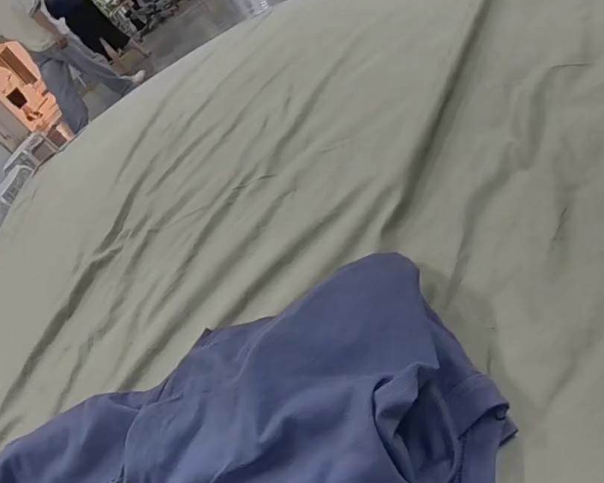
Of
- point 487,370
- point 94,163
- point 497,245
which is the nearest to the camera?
point 487,370

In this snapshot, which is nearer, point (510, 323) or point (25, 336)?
point (510, 323)

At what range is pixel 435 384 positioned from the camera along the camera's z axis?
0.613ft

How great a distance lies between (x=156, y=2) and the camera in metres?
5.823

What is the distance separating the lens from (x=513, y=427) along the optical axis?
0.167 metres

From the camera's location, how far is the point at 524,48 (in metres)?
0.383

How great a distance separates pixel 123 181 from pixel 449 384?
60.9cm

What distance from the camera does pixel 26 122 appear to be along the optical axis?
6260mm

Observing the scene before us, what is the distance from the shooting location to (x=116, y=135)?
888mm

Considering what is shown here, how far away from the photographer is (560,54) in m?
0.353

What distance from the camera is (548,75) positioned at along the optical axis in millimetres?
338

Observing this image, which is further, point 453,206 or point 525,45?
point 525,45

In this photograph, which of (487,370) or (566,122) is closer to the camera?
(487,370)

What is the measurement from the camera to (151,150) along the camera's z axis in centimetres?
67.1

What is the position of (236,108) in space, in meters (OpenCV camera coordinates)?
(-0.096, -0.192, 0.596)

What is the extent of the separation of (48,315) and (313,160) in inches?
15.31

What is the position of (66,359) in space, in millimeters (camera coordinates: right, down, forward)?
(-260, 113, 411)

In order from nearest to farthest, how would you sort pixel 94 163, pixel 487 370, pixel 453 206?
pixel 487 370 → pixel 453 206 → pixel 94 163

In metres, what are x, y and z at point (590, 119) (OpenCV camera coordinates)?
(0.221, -0.109, 0.280)

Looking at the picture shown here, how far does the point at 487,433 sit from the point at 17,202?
1424mm

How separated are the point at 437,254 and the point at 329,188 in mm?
130

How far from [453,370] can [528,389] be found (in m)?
0.041

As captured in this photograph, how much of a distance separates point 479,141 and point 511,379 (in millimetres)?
200
